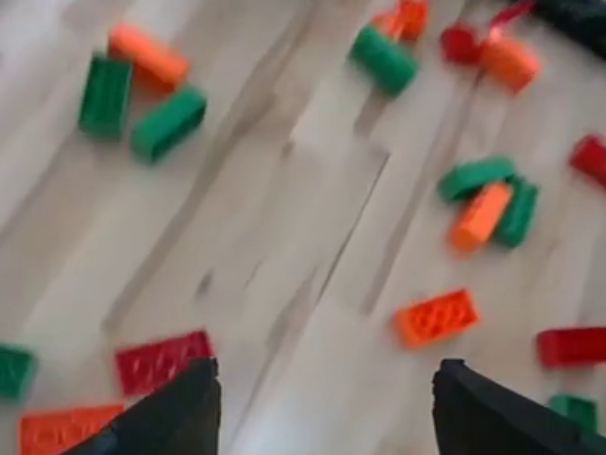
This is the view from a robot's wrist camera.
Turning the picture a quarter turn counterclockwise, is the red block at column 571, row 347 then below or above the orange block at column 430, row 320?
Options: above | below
above
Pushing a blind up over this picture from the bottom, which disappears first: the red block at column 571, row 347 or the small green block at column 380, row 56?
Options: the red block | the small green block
the red block
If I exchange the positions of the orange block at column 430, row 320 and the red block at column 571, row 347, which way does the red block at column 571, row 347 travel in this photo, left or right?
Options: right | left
left
